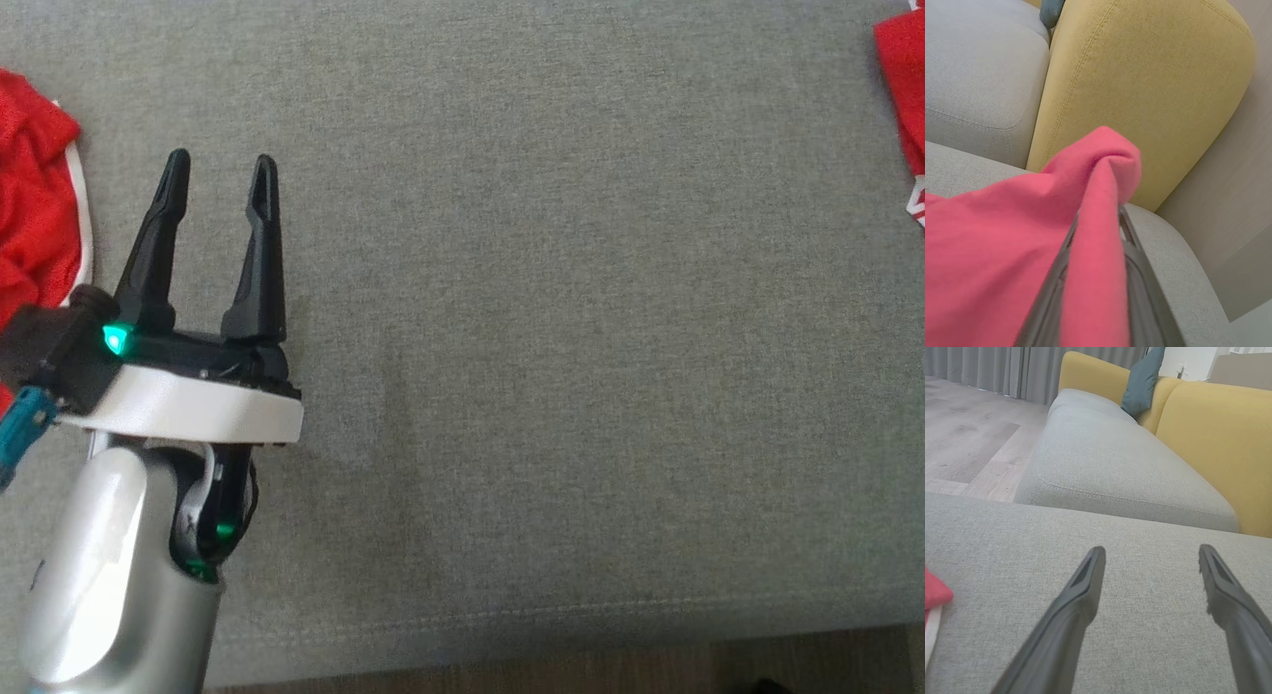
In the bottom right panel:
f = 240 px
<question>If you measured straight from the teal pillow near x=1143, y=378 to the spot at pixel x=942, y=515 with a ruler, what would you get?
A: 247.8 cm
B: 172.7 cm</question>
<answer>B</answer>
<question>If you measured straight from the spot at pixel x=935, y=608 to the spot at pixel x=945, y=505 with a ruler, what would you get?
A: 8.3 cm
B: 17.7 cm</question>
<answer>B</answer>
<question>If you measured straight from the spot at pixel x=1098, y=412 to the spot at pixel x=1004, y=553 with a ruler, what would you get?
A: 29.7 cm
B: 124.6 cm
C: 60.9 cm</question>
<answer>B</answer>
<question>If you measured straight from the spot at pixel x=970, y=442 to the spot at pixel x=1002, y=410 with a ruler, what would you get?
A: 59.1 cm
B: 82.9 cm
C: 116.2 cm
D: 42.2 cm</question>
<answer>C</answer>
<question>Say the depth of the teal pillow near x=1143, y=378.
A: 164.8 cm
B: 631.5 cm
C: 322.6 cm</question>
<answer>A</answer>
